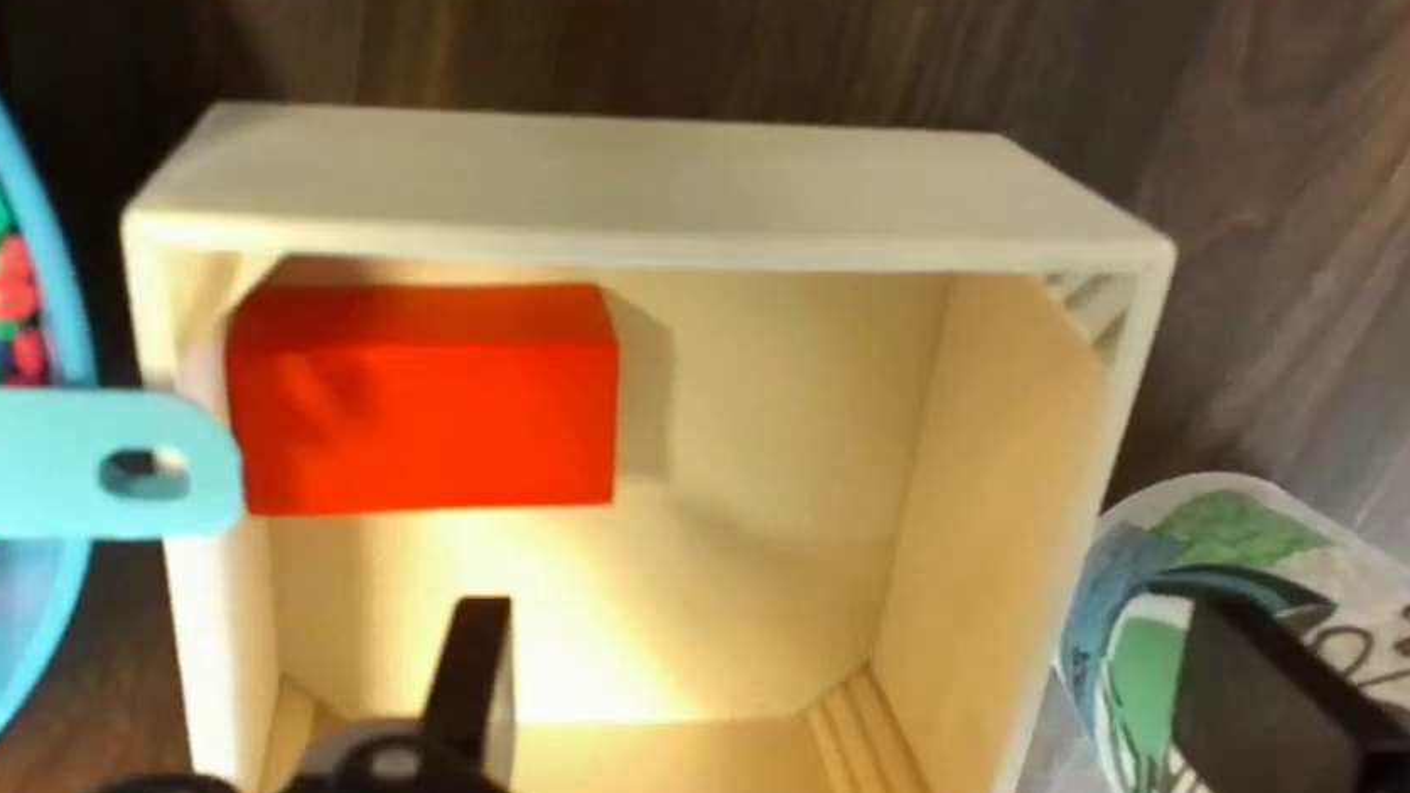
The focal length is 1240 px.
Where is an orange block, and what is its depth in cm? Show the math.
Pixel: (419, 393)
Edges: (421, 288), (423, 509)
Size in the image = √((423 - 421)² + (509 - 288)²) = 221 px
Real size ≈ 3.6 cm
Depth = focal length × real size / size in the image = 1240 × 3.6 / 221 = 20.2 cm
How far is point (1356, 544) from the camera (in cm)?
22.6
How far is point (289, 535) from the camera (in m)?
0.238
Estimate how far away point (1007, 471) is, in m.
0.199
